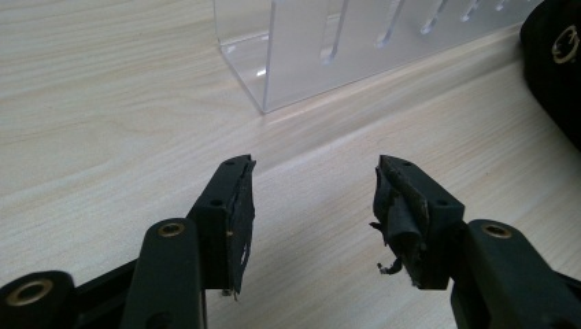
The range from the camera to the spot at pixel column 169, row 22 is 212 millimeters.
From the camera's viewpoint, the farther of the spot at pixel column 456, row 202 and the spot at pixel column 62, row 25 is the spot at pixel column 62, row 25.
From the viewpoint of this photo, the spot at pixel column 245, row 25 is 202 millimeters away.
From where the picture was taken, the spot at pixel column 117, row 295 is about 65 millimeters away.
